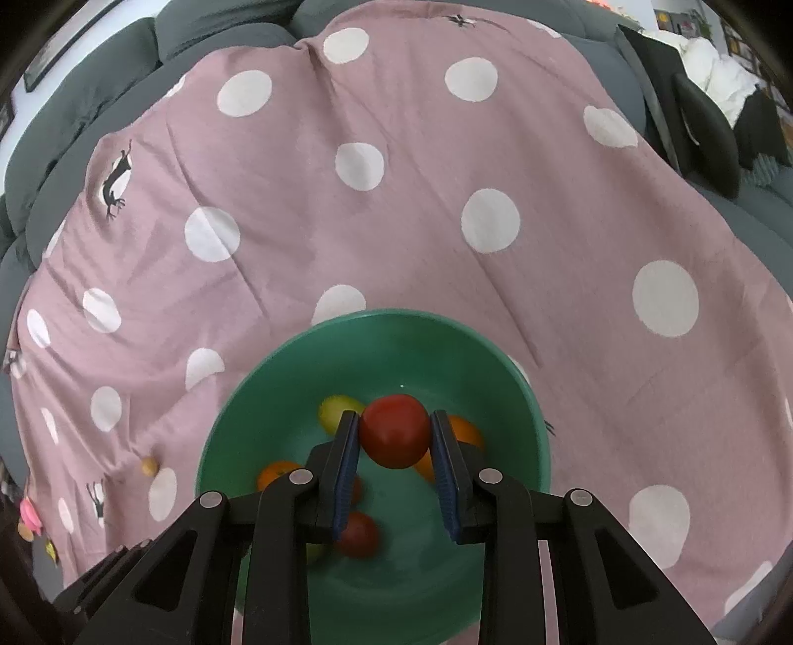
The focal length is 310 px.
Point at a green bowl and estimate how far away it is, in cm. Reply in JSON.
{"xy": [420, 592], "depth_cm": 13.6}
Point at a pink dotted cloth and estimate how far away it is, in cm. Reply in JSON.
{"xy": [411, 158], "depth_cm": 31.1}
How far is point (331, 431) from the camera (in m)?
0.22
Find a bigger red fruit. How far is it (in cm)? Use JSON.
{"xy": [395, 433], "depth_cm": 10.6}
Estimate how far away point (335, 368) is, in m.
0.23
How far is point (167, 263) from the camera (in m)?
0.28
